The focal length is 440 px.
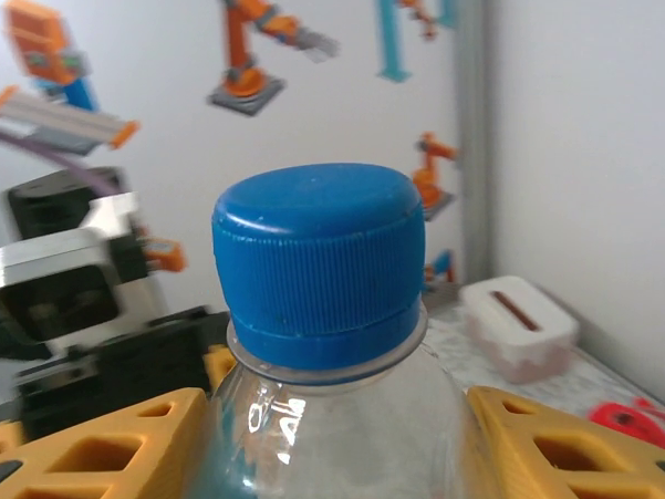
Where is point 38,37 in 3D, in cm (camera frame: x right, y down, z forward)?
(-39.8, -28.7, 58.8)

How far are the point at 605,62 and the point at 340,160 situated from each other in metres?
0.430

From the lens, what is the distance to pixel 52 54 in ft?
1.971

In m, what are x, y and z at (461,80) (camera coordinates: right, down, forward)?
(0.239, -0.313, 0.803)

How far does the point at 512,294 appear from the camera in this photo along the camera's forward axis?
78.7 centimetres

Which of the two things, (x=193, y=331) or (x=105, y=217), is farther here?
(x=193, y=331)

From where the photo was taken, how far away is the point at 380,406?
0.074 meters

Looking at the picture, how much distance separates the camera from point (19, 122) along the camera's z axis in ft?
2.020

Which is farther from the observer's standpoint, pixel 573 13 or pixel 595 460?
pixel 573 13

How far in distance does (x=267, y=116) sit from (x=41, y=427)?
0.616 meters

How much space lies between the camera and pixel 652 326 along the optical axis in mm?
654

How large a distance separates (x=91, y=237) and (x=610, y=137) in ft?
2.292

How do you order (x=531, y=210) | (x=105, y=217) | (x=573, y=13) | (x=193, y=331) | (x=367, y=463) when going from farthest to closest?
(x=531, y=210), (x=573, y=13), (x=193, y=331), (x=105, y=217), (x=367, y=463)

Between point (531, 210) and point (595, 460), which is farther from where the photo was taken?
point (531, 210)

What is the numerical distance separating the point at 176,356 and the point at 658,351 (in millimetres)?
730

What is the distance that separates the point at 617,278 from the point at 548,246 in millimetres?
152

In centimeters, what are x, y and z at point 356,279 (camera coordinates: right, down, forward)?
(0.4, 0.5, 6.8)

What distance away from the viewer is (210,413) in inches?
3.46

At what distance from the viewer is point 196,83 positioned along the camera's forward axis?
67.5 cm

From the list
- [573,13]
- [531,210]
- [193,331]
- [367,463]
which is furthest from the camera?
[531,210]

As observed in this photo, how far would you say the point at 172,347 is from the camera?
0.718 feet

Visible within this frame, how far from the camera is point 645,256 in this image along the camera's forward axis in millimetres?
633

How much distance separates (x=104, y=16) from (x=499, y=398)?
720mm
